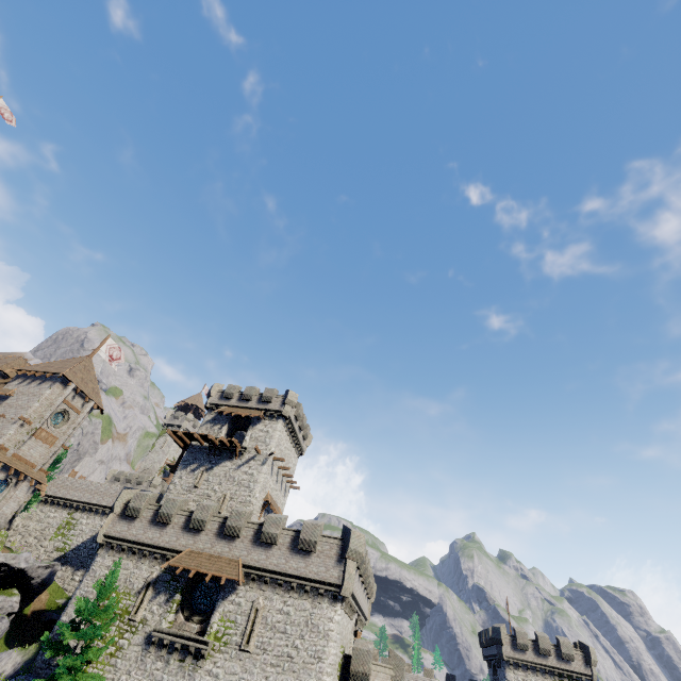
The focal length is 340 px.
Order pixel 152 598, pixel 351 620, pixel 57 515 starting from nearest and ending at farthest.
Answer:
1. pixel 152 598
2. pixel 351 620
3. pixel 57 515

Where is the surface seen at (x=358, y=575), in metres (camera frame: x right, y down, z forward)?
(1.41, 18.82, 27.31)

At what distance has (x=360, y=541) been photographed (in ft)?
81.9

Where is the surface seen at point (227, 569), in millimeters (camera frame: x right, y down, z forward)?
(-8055, 16299, 24203)

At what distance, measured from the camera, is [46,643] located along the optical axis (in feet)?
64.6

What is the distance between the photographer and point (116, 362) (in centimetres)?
4622

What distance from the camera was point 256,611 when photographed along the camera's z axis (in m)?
23.0

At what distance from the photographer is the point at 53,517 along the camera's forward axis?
4278 centimetres

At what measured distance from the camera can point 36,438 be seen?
112 ft

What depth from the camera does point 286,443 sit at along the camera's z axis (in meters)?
41.6

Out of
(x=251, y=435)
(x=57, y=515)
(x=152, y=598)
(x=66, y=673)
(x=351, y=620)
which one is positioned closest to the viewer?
(x=66, y=673)

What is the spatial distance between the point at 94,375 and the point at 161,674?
32518mm

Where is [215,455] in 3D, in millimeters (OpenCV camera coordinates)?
(-13770, 12715, 37500)

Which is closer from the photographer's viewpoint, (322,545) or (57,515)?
(322,545)

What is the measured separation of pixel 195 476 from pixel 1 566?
611 inches

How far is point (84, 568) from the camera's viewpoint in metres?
38.3

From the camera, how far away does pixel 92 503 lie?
42906 millimetres

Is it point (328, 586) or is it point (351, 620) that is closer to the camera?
point (328, 586)

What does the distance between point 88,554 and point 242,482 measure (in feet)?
71.5

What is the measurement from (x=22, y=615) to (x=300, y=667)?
2938cm

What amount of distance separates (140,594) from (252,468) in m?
13.4

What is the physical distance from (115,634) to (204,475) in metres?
14.1

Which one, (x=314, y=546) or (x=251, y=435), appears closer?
(x=314, y=546)
